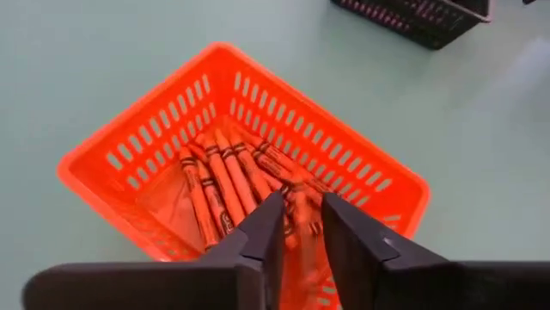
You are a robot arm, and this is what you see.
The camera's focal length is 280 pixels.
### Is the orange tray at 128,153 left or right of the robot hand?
left

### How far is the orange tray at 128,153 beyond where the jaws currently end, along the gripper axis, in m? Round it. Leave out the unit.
0.05

